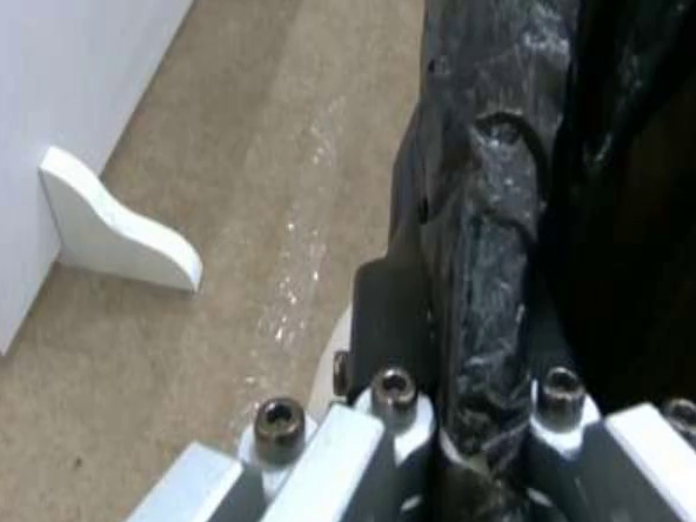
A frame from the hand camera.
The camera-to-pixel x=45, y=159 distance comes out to 21.3 in.
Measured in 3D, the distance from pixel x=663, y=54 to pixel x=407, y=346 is 3.4 in.
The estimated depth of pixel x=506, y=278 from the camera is 3.8 in.
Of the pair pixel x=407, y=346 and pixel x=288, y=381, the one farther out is pixel x=288, y=381.
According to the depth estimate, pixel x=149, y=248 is 22.8 in from the camera.
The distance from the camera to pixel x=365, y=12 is 34.7 in.
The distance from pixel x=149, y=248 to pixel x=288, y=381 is 6.6 in.
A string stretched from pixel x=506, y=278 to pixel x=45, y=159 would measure 21.3 in.
